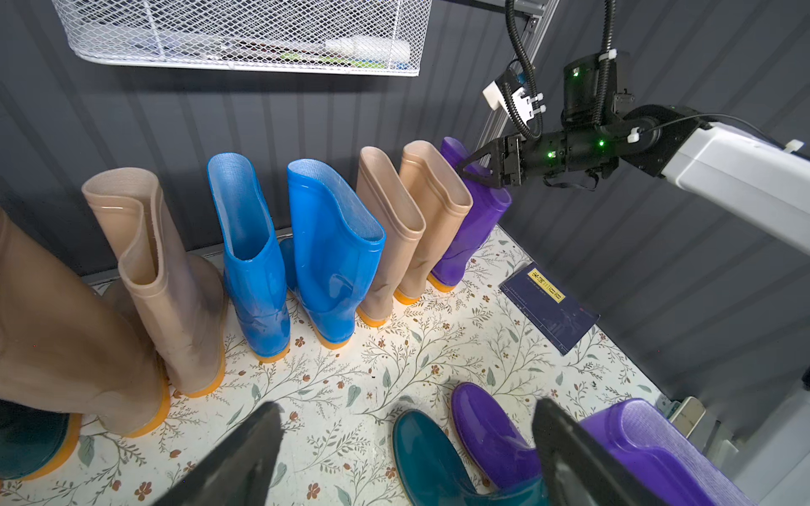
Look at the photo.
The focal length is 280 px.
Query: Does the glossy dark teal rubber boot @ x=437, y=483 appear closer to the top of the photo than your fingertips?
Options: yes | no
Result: no
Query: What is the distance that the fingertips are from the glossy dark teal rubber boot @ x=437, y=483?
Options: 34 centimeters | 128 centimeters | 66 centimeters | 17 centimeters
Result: 34 centimeters
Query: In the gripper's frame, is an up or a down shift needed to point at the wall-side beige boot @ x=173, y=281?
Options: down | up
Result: down
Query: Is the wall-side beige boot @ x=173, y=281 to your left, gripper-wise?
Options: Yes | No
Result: Yes
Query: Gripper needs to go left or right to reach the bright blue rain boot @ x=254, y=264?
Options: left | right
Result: left
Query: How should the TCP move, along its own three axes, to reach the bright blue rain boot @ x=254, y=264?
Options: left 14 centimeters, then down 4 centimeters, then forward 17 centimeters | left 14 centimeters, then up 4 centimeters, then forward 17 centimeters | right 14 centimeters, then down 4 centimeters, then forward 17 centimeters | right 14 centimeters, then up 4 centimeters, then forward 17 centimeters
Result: left 14 centimeters, then down 4 centimeters, then forward 17 centimeters
